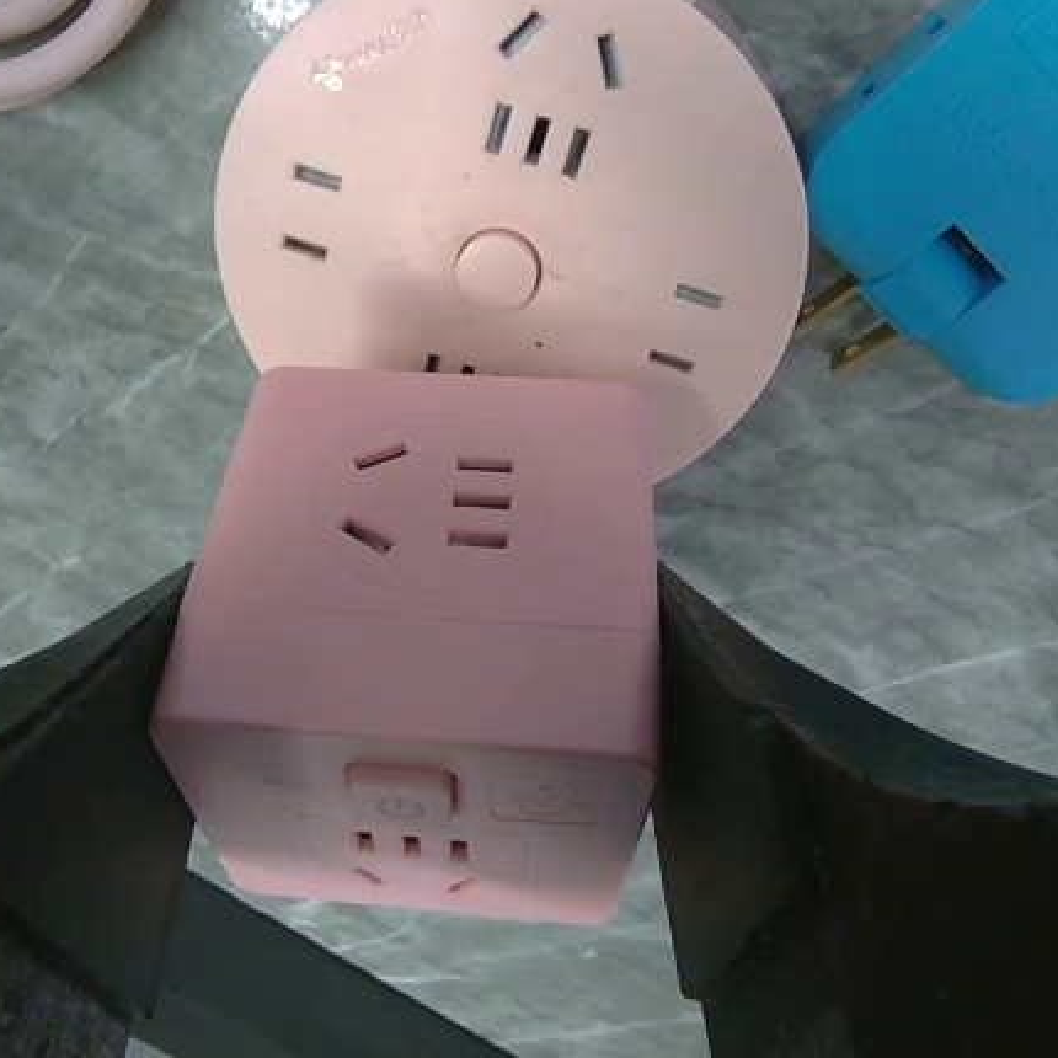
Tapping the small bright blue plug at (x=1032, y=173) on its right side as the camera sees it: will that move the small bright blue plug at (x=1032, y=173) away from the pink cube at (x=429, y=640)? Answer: no
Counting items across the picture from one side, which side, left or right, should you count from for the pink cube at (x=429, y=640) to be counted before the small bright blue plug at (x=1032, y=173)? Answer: left
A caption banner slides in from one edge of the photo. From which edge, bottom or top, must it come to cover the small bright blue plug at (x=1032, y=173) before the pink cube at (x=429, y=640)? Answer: top
